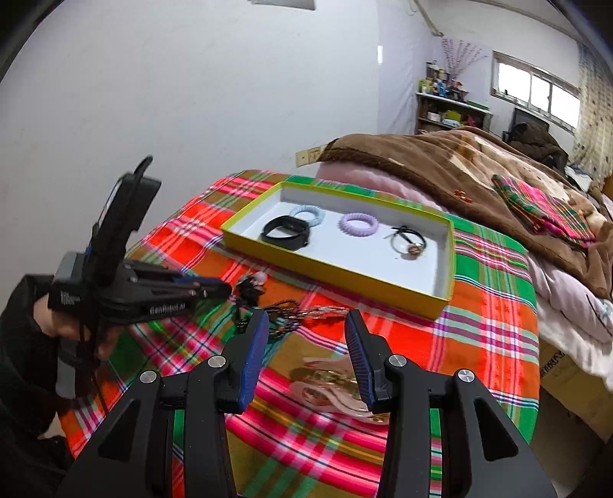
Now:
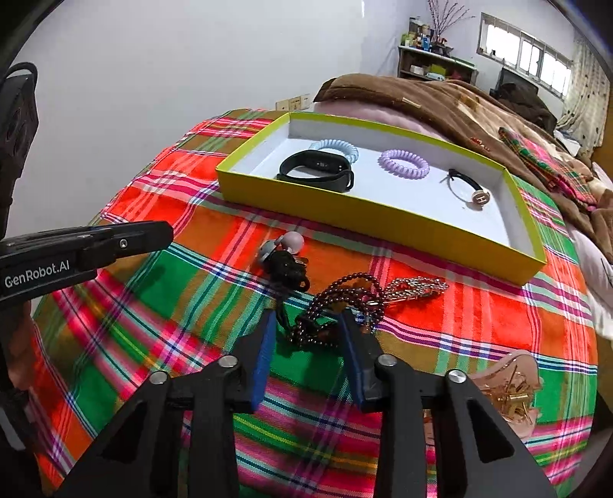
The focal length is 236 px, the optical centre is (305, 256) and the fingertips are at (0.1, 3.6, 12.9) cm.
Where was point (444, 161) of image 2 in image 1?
[397, 219]
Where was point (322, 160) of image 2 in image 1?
[292, 224]
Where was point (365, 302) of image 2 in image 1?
[288, 316]
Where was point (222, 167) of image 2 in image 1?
[225, 226]
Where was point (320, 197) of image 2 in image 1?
[280, 253]
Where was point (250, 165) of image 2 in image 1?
[245, 225]
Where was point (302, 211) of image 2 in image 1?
[271, 259]
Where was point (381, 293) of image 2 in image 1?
[298, 311]
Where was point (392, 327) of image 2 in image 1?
[305, 333]
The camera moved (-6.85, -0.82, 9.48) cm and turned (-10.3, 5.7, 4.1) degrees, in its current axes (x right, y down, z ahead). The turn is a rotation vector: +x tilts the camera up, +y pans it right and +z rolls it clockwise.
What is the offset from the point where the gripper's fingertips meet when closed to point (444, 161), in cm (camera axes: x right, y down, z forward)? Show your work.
Same point in image 1: (397, 219)
Lens distortion: too large to triangulate
Depth ≈ 22.3 cm
Right of the camera ≈ 16.2 cm
Down from the camera ≈ -11.1 cm
Offset = (right, down, depth) - fingertips = (16.2, -11.1, 22.3) - (0.1, 3.6, 12.9) = (16.1, -14.7, 9.4) cm
Between the fingers? no
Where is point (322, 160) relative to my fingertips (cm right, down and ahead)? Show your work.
Same point in image 1: (292, 224)
Lens distortion: small
Without the rotation = (292, 224) rotated by (10.3, -5.7, -4.1) degrees = (263, 181)
Disparity in x = 263 - 322 = -59 px
Pixels from centre = 263 - 305 = -42 px
Depth = (focal length × move right - pixels from centre × move ahead) / disparity = (236 × (-6.85) - (-42) × 9.48) / (-59) = (-1616.6 - (-398.16)) / (-59) = -1218.44 / (-59) = 20.7 cm
Right of the camera ≈ 1.7 cm
Down from the camera ≈ -8.9 cm
Offset = (right, down, depth) - fingertips = (1.7, -8.9, 20.7) - (0.1, 3.6, 12.9) = (1.6, -12.5, 7.8) cm
Between the fingers? no
